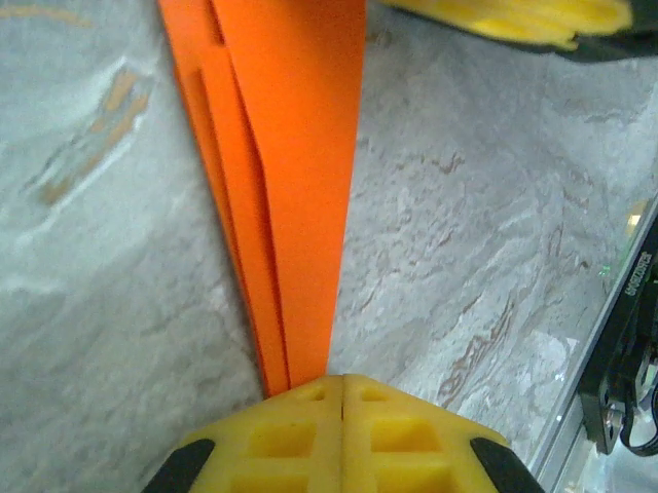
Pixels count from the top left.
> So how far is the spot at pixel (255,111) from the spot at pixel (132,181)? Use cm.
about 2.4 cm
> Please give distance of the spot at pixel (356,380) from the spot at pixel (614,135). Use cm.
about 21.4 cm
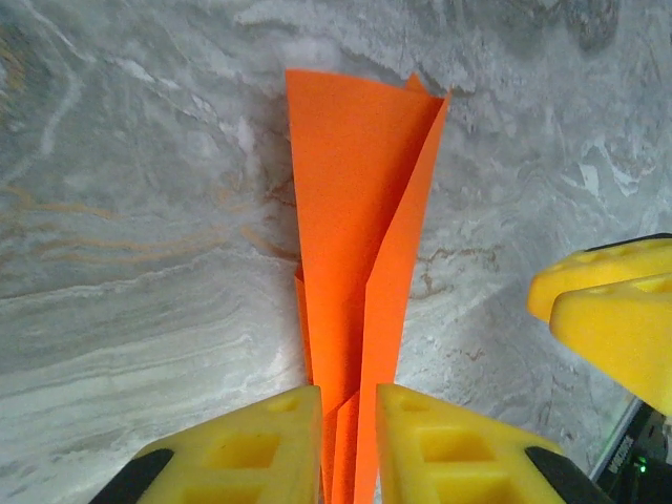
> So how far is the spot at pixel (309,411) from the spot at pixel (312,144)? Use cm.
about 8.5 cm
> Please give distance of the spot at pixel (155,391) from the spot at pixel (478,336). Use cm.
about 14.8 cm
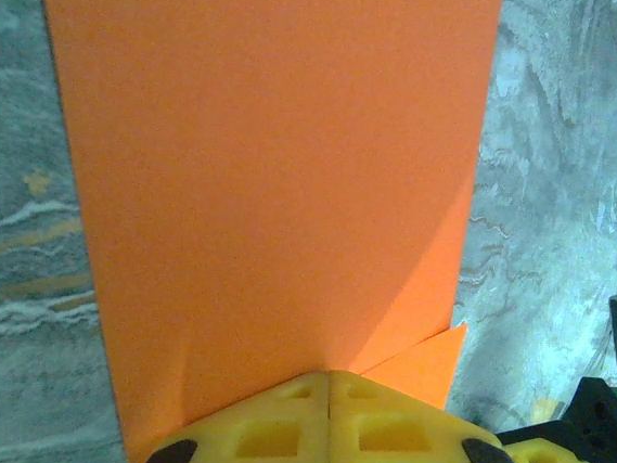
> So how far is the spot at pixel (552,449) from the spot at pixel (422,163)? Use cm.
about 13.2 cm
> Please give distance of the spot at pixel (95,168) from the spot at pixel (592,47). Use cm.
about 22.6 cm
